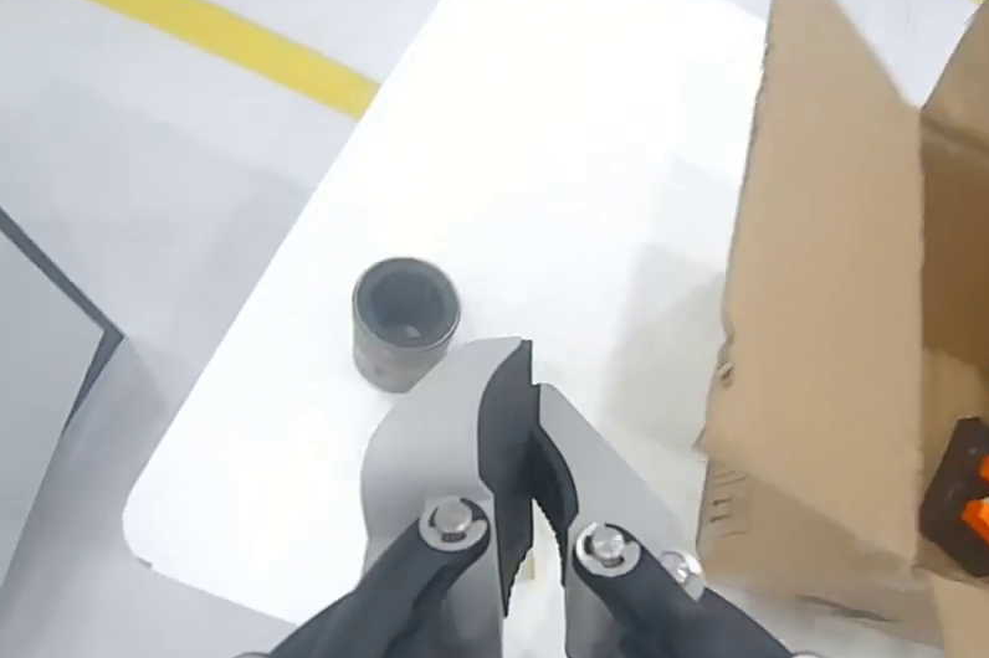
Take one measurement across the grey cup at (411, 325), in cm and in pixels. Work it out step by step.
Real size ≈ 4.9 cm
Endpoints: (352, 325), (457, 325)
Size in the image = 457 − 352 = 105 px
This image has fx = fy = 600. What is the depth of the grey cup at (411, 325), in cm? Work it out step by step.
Depth = focal length × real size ÷ size in the image = 600 × 4.9 ÷ 105 = 28.0 cm
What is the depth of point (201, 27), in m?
1.017
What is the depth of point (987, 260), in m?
0.375
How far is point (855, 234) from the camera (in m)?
0.229
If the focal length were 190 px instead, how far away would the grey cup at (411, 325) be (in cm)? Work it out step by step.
Depth = focal length × real size ÷ size in the image = 190 × 4.9 ÷ 105 = 8.9 cm
